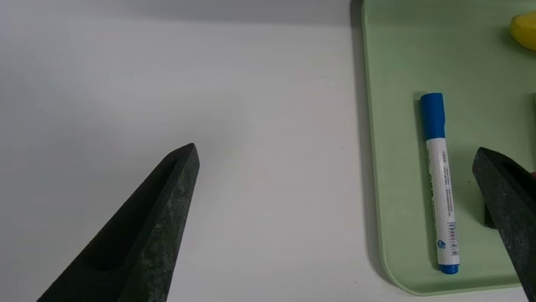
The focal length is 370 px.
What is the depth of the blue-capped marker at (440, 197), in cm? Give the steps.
Physical span ≈ 14.4 cm
Endpoints: (430, 93), (449, 274)
Span in pixels = √((449 - 430)² + (274 - 93)²) = 182 px
Distance from the camera = focal length × physical span / span in pixels = 370 × 14.4 / 182 = 29.3 cm
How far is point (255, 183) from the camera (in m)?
0.283
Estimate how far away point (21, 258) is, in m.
0.247
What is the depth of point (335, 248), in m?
0.286
